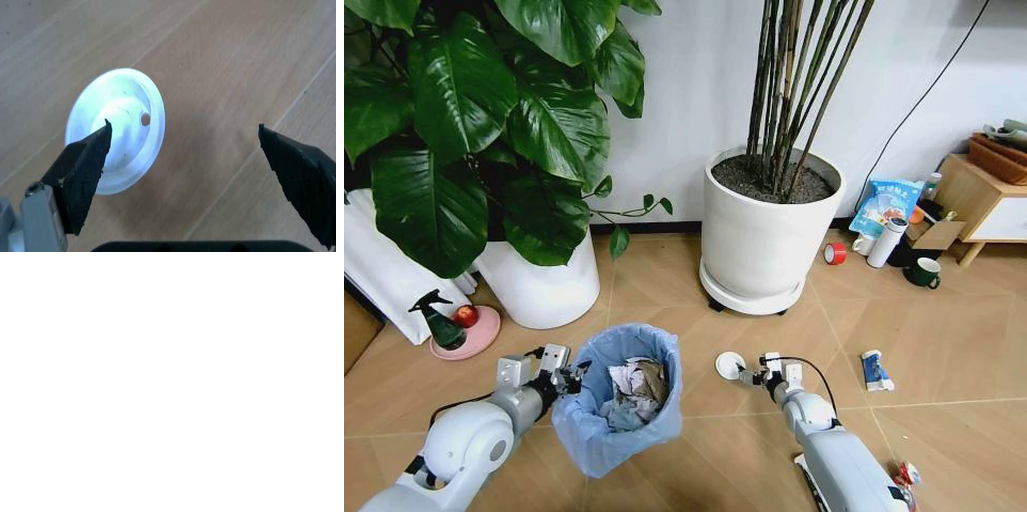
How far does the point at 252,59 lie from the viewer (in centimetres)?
18.8

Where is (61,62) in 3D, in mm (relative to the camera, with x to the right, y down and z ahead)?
(-137, -63, 217)

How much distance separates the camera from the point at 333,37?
0.609 ft

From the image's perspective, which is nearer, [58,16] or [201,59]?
[201,59]

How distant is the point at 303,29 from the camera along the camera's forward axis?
19.3 cm

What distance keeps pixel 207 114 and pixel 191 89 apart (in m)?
0.028

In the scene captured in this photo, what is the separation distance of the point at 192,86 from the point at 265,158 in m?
0.088

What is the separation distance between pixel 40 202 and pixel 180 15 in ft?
0.709

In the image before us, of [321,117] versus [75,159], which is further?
[321,117]

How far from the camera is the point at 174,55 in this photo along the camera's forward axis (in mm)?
201

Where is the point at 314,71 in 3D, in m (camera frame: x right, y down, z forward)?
(0.155, -0.043, 0.175)

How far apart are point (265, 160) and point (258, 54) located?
92mm

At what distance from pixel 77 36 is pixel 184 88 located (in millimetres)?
160

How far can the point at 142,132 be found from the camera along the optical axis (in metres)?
0.163

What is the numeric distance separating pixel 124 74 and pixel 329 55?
21.9cm

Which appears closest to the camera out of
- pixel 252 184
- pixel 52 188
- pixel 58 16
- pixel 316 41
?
pixel 52 188

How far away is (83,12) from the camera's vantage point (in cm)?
24.4

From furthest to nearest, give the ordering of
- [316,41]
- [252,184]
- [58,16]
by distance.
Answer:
[58,16]
[316,41]
[252,184]

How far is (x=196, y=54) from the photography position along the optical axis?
0.198 m

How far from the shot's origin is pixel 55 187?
0.068m

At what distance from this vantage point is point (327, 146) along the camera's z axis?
150mm

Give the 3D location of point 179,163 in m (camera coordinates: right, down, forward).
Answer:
(0.012, 0.026, 0.160)

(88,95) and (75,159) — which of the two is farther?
(88,95)
